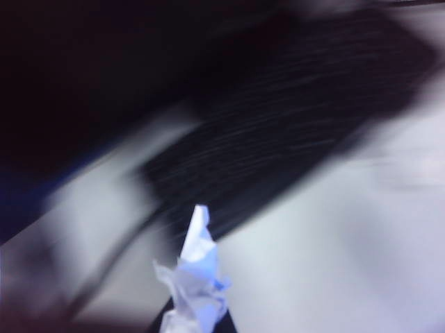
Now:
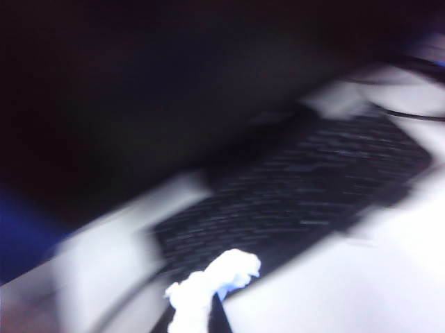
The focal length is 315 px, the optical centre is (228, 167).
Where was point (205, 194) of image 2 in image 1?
[195, 124]
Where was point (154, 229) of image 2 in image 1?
[144, 168]
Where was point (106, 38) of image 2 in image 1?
out of view
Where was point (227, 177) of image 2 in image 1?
[217, 101]
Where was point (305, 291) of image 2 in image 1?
[313, 217]
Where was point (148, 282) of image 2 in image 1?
[146, 223]
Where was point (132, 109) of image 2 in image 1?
[70, 19]
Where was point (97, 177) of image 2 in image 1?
[54, 115]
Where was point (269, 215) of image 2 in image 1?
[268, 139]
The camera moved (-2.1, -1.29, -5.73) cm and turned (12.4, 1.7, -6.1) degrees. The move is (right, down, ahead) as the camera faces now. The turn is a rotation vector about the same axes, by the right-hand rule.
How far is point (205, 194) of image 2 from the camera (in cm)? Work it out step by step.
Same point in image 1: (195, 124)
Lens distortion: small
Corrected for the turn = (195, 124) rotated by (-12.4, -1.7, 6.1) degrees = (187, 189)
Disparity in x = 187 - 205 = -18 px
Pixels from centre = 187 - 228 = -41 px
Depth = (focal length * move right - pixels from centre * move ahead) / disparity = (315 * (-2.1) - (-41) * (-5.73)) / (-18) = (-661.5 - 234.93) / (-18) = -896.43 / (-18) = 49.8 cm
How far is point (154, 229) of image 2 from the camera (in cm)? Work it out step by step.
Same point in image 1: (144, 168)
Lens distortion: small
Corrected for the turn = (144, 168) rotated by (-12.4, -1.7, 6.1) degrees = (129, 228)
Disparity in x = 129 - 154 = -25 px
Pixels from centre = 129 - 228 = -99 px
Depth = (focal length * move right - pixels from centre * move ahead) / disparity = (315 * (-2.1) - (-99) * (-5.73)) / (-25) = (-661.5 - 567.27) / (-25) = -1228.77 / (-25) = 49.2 cm
